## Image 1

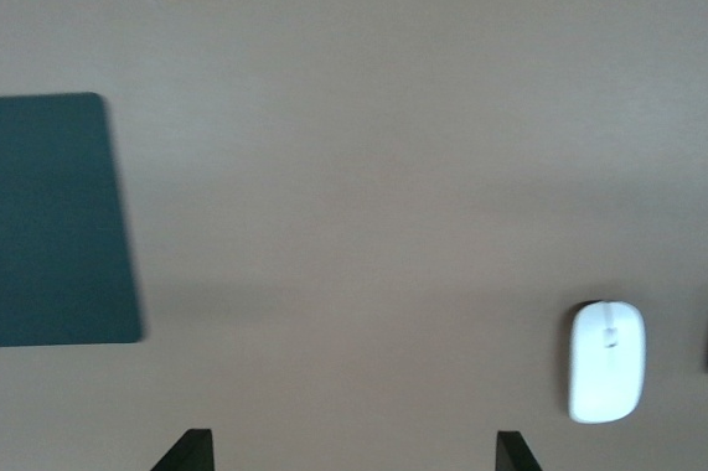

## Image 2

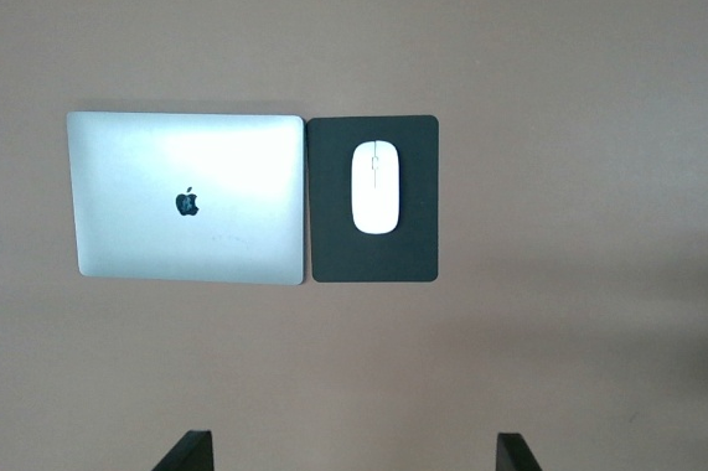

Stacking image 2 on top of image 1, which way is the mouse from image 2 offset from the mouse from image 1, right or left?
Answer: Left
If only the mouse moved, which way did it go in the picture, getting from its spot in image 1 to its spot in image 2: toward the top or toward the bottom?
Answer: Toward the top
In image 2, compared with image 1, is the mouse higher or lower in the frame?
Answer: Higher
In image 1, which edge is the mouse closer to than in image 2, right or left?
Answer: Right
